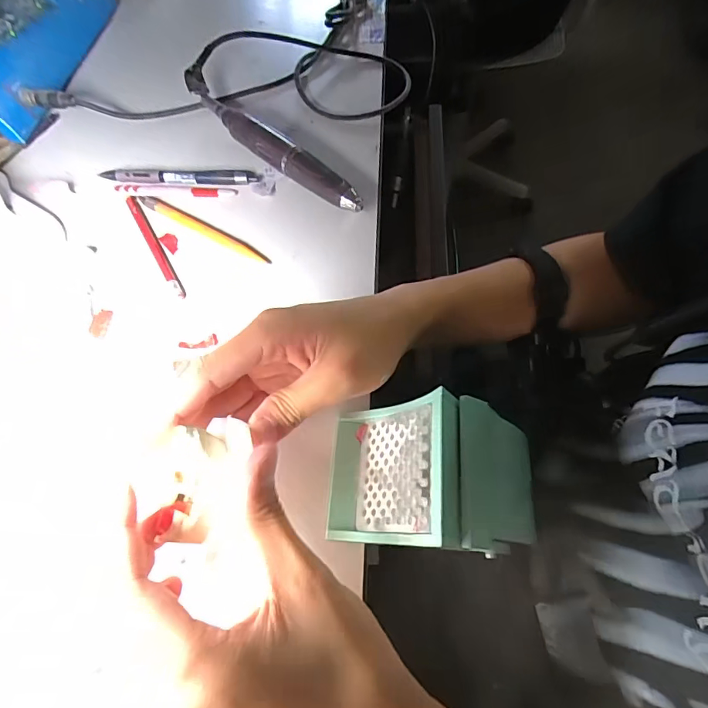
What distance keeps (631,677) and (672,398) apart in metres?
0.16

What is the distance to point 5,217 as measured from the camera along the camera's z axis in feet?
1.23

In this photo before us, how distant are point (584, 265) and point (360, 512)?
0.794 feet

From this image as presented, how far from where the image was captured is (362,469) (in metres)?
0.27

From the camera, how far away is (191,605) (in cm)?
19.6

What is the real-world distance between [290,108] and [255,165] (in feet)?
0.26

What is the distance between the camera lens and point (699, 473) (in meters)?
0.24

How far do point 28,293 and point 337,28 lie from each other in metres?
0.40

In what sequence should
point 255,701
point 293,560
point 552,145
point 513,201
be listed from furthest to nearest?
point 552,145 → point 513,201 → point 293,560 → point 255,701

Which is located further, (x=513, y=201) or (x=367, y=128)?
(x=513, y=201)

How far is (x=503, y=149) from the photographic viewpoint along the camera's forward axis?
1.66 metres

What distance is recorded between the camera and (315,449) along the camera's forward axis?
0.30 m

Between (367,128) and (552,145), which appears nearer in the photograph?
(367,128)

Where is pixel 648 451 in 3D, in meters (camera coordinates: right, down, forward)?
(0.184, 0.061, 0.280)

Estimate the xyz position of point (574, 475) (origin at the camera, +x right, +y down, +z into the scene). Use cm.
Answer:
(16.3, 8.9, 33.1)

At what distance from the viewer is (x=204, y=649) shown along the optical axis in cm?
15.1

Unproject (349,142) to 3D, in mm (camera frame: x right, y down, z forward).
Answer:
(-4, -195, 408)

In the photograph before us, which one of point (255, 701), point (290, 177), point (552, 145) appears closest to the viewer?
point (255, 701)

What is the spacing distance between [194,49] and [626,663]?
2.849 feet

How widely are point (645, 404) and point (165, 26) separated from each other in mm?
769

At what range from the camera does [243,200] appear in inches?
14.99

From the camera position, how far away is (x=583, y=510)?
319 millimetres

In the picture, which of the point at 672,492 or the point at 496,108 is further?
the point at 496,108
